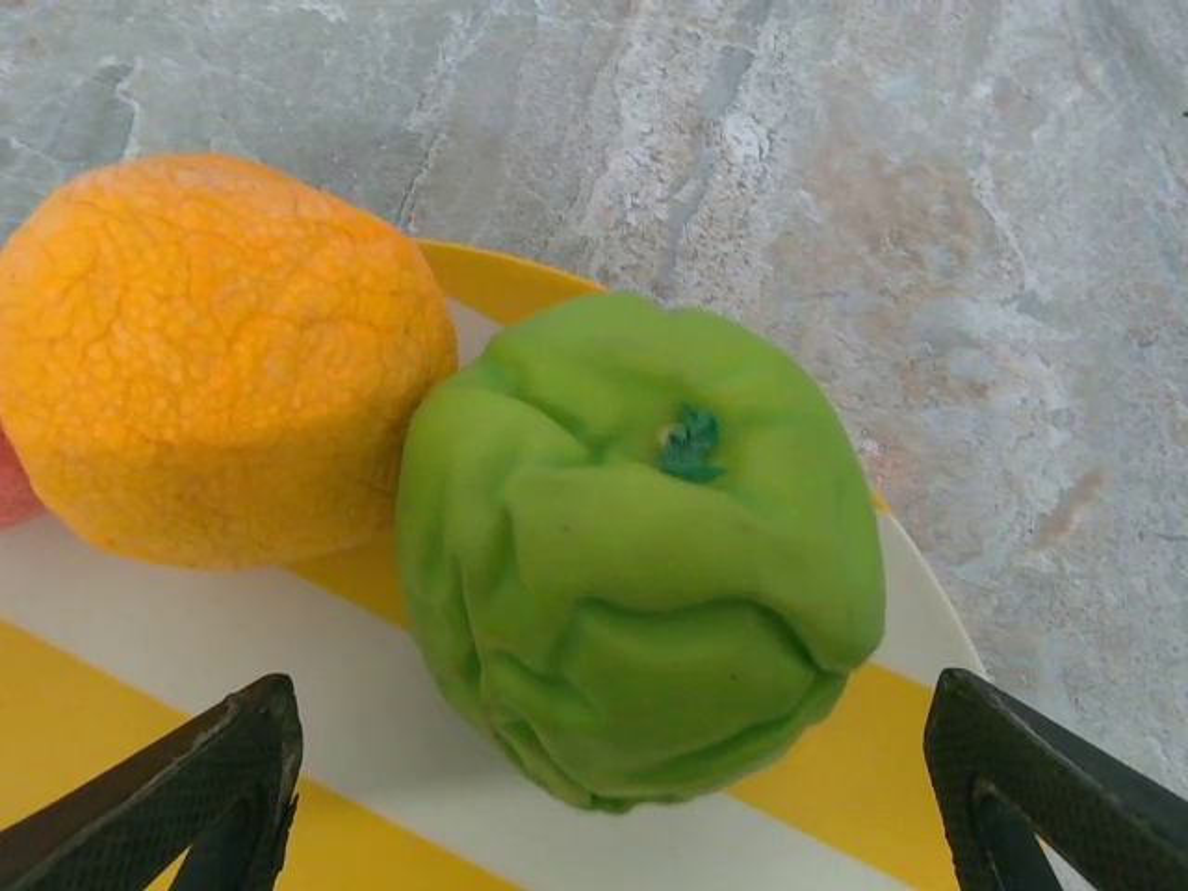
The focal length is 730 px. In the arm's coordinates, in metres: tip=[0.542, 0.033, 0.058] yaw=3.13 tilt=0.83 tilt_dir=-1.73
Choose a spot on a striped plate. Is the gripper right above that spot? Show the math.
Striped plate: pixel (117, 648)
Going straight down, the gripper lands at: (616, 711)
Offset right in the picture ≈ -0.081 m
Offset up in the picture ≈ 0.009 m
Picture right, in the arm's axes = (cos(yaw), sin(yaw)) = (cos(3.13), sin(3.13)) = (-1.000, 0.012)
Picture up, in the arm's axes = (-sin(yaw), cos(yaw)) = (-0.012, -1.000)
Move = offset right * picture right + offset up * picture up = -0.081 * (-1.000, 0.012) + 0.009 * (-0.012, -1.000) = (0.081, -0.010) m
New position = tip + move = (0.542, 0.033) + (0.081, -0.010) = (0.623, 0.023) m
Distance to move = sqrt(0.081^2 + (-0.010)^2) = 0.082 m
Lined up (within 0.02 m)? 0.082 >= 0.02, so no
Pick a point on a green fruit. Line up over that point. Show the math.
Green fruit: pixel (641, 557)
Going straight down, the gripper lands at: (616, 711)
Offset right in the picture ≈ -0.001 m
Offset up in the picture ≈ 0.015 m
Picture right, in the arm's axes = (cos(yaw), sin(yaw)) = (cos(3.13), sin(3.13)) = (-1.000, 0.012)
Picture up, in the arm's axes = (-sin(yaw), cos(yaw)) = (-0.012, -1.000)
Move = offset right * picture right + offset up * picture up = -0.001 * (-1.000, 0.012) + 0.015 * (-0.012, -1.000) = (0.001, -0.015) m
New position = tip + move = (0.542, 0.033) + (0.001, -0.015) = (0.543, 0.018) m
Distance to move = sqrt(0.001^2 + (-0.015)^2) = 0.015 m
Lined up already (within 0.02 m)? 0.015 < 0.02, so yes
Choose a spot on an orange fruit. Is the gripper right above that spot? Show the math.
Orange fruit: pixel (225, 338)
Going straight down, the gripper lands at: (616, 711)
Offset right in the picture ≈ -0.050 m
Offset up in the picture ≈ 0.041 m
Picture right, in the arm's axes = (cos(yaw), sin(yaw)) = (cos(3.13), sin(3.13)) = (-1.000, 0.012)
Picture up, in the arm's axes = (-sin(yaw), cos(yaw)) = (-0.012, -1.000)
Move = offset right * picture right + offset up * picture up = -0.050 * (-1.000, 0.012) + 0.041 * (-0.012, -1.000) = (0.050, -0.042) m
New position = tip + move = (0.542, 0.033) + (0.050, -0.042) = (0.592, -0.009) m
Distance to move = sqrt(0.050^2 + (-0.042)^2) = 0.065 m
Lined up (within 0.02 m)? 0.065 >= 0.02, so no
